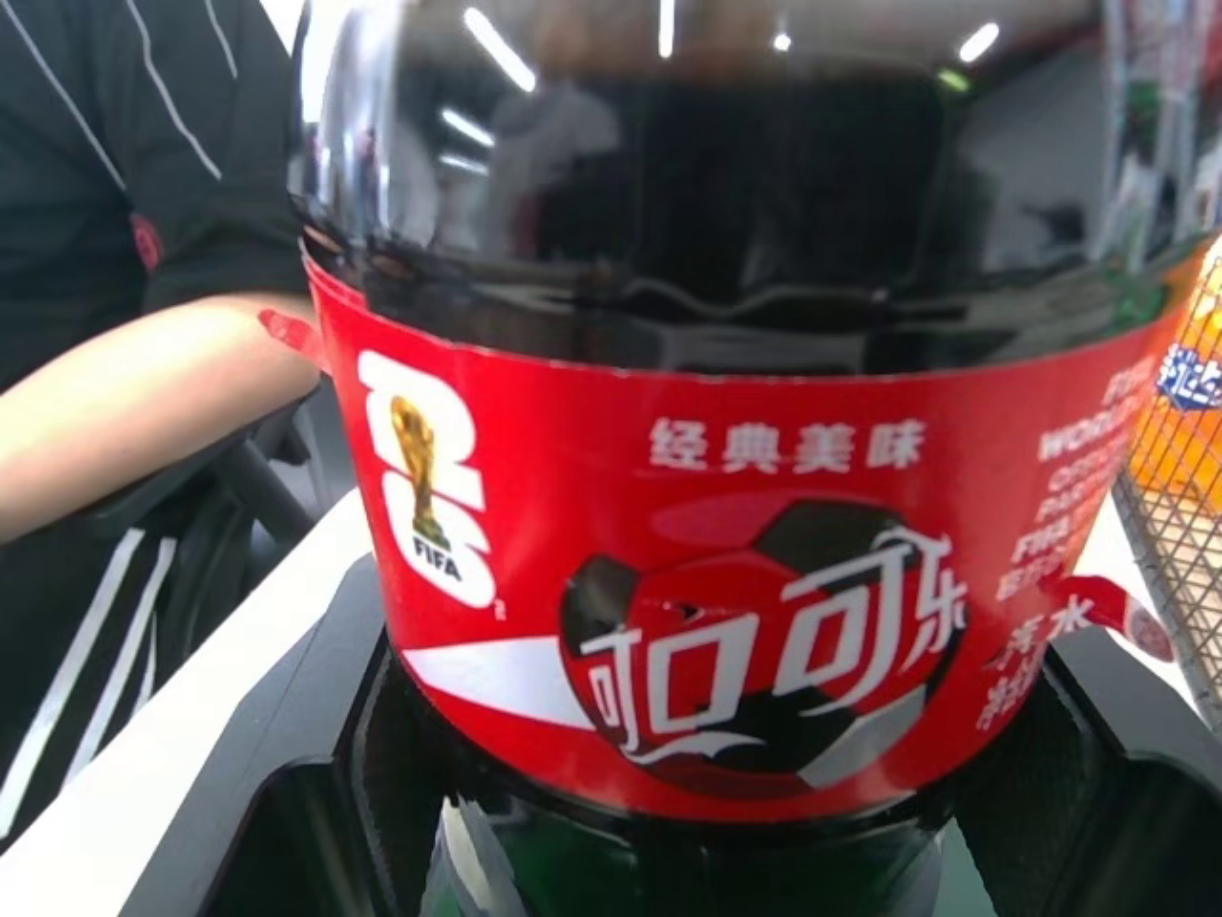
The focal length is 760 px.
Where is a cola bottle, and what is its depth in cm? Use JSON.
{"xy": [766, 352], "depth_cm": 4.5}
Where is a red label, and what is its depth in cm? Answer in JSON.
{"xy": [694, 597], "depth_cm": 5.3}
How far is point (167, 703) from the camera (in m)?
0.233
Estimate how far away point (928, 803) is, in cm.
6.5
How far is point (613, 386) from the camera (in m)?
0.047
